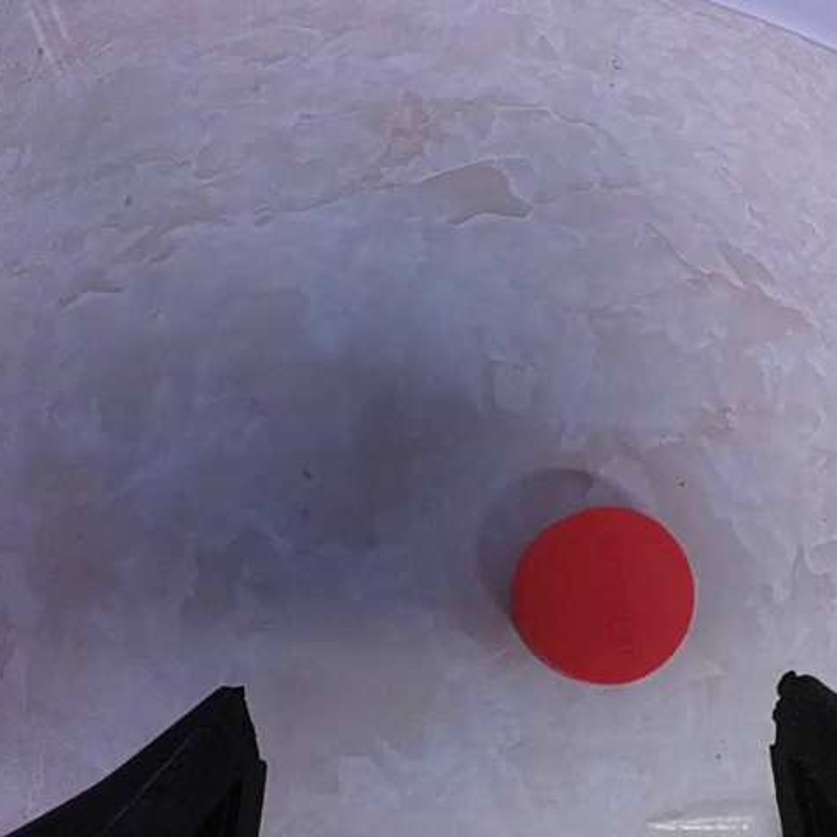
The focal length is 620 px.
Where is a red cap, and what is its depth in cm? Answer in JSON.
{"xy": [604, 593], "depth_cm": 16.5}
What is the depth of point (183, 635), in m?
0.158
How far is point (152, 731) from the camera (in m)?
0.146
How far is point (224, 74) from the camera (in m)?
0.224
